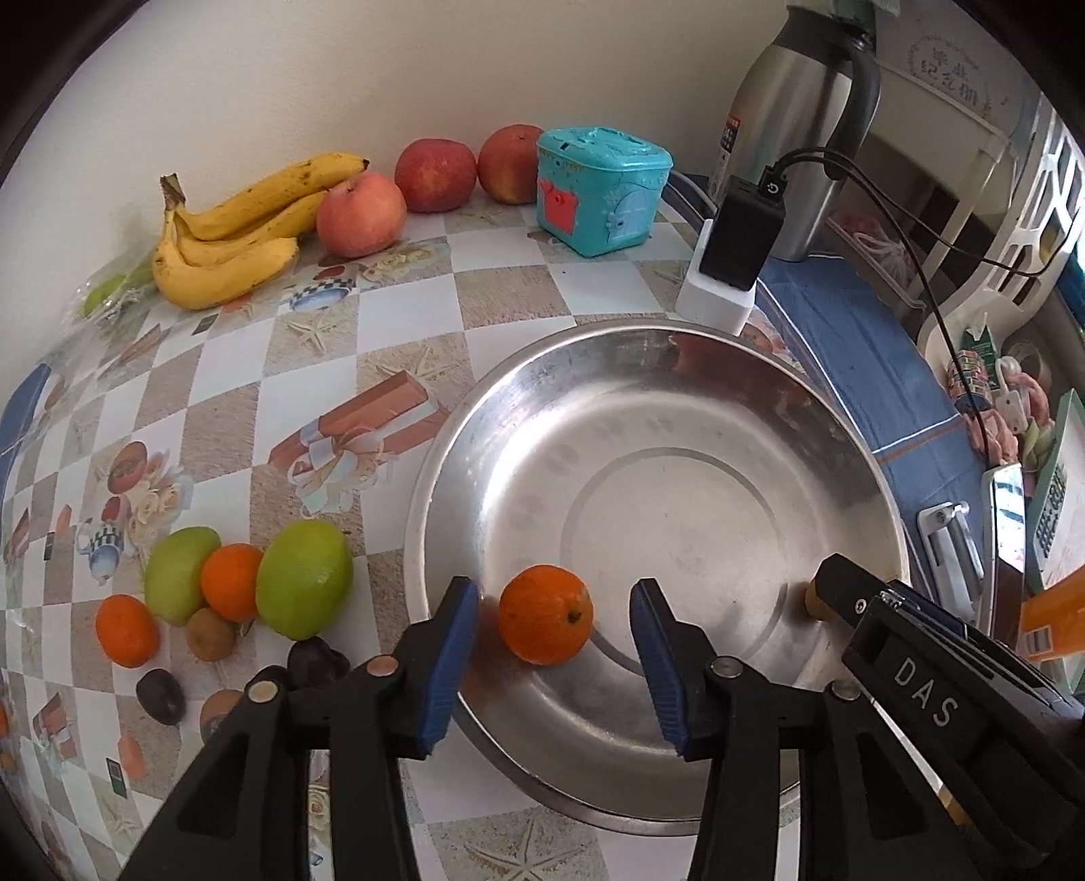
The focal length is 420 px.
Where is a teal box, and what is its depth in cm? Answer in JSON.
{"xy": [601, 179], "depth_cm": 21.5}
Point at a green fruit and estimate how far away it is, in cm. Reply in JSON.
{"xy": [306, 570], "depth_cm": 13.4}
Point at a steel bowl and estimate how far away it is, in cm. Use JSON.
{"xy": [623, 451], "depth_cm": 20.5}
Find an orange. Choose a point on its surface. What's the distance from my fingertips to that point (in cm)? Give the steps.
Where the fingertips would meet: pixel (549, 586), depth ≈ 13.1 cm
Orange: pixel (544, 610), depth ≈ 13.6 cm
Ahead = object depth − fingertip depth = 13.6 − 13.1 = 0.5 cm
Right of the fingertips ≈ -0.2 cm
Down from the fingertips ≈ 1.0 cm
Total distance = √(ahead² + right² + down²) = √(0.5² + (-0.2)² + 1.0²) = 1.1 cm
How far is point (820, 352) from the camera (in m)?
0.257
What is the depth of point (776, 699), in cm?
6.7
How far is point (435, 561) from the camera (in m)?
0.148
